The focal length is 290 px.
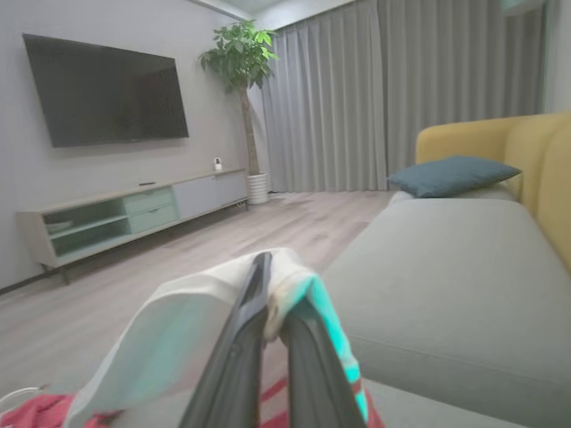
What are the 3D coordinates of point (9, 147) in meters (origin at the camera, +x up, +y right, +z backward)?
(0.435, -1.772, -1.785)

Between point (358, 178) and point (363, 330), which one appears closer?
point (363, 330)

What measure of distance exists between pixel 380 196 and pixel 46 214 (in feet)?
9.745

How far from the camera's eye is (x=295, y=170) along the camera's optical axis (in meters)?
4.157

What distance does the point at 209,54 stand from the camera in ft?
10.527

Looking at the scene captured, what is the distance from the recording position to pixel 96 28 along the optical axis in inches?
89.04

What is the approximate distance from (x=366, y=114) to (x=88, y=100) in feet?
9.121

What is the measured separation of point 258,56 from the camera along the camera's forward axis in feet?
10.725

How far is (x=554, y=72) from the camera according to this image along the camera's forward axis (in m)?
2.338

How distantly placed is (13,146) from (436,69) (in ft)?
12.111

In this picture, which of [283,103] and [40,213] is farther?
[283,103]

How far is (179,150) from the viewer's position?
2.961m

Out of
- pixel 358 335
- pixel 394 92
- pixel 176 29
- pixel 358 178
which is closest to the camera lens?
pixel 358 335

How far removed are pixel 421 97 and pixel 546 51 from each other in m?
1.041

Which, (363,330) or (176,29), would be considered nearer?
(363,330)

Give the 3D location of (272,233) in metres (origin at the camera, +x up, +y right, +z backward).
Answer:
(-0.164, -0.110, -2.374)

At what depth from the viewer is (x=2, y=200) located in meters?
1.749

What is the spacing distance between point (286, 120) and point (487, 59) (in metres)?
2.231

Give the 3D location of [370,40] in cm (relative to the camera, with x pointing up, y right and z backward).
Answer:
(188.9, 91.8, -335.1)

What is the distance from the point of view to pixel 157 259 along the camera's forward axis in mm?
2066

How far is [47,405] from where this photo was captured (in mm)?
326

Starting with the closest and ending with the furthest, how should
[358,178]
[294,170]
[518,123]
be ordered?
[518,123] < [358,178] < [294,170]

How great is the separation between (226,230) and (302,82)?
89.88 inches
